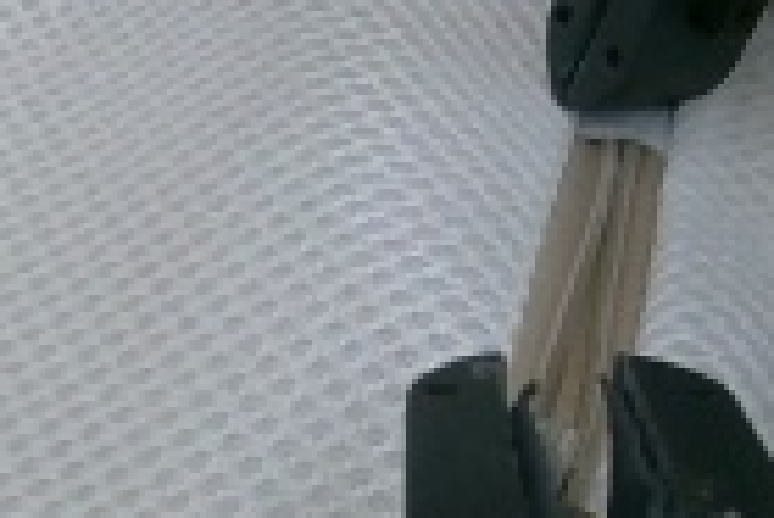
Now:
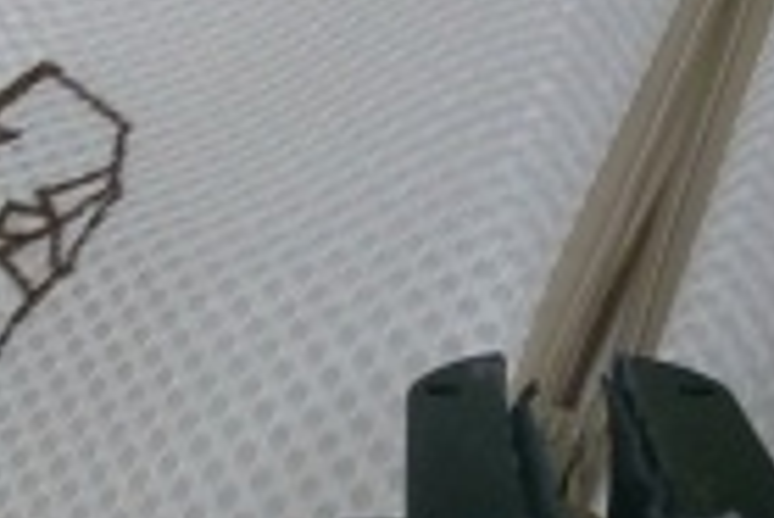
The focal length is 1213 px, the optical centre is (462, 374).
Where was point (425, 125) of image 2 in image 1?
out of view
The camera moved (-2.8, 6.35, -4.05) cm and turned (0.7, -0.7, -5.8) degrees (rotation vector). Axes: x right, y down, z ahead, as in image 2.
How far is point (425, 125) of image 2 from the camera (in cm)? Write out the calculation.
In image 1: out of view, so can't triangulate
Estimated depth ≈ 18.8 cm
